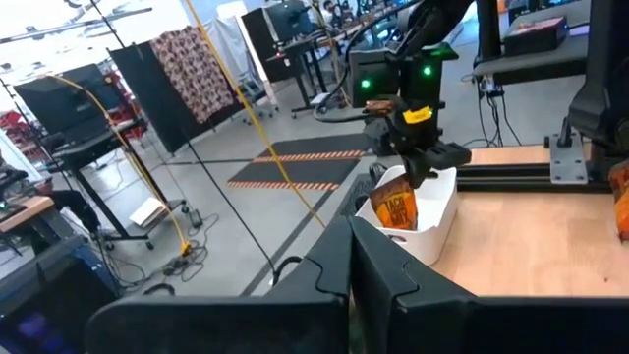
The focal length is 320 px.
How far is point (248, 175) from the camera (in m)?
3.382
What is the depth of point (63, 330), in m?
1.816
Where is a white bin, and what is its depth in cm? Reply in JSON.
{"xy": [423, 242], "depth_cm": 49.1}
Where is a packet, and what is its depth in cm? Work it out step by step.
Position in the image: (391, 197)
Edge pixels: (377, 216), (415, 199)
Apparent size = √((415 - 377)² + (216 - 199)²) = 42 px
Physical size ≈ 7.1 cm
Depth = focal length · physical size / apparent size = 320 · 7.1 / 42 = 54.1 cm
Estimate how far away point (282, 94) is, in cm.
578.8
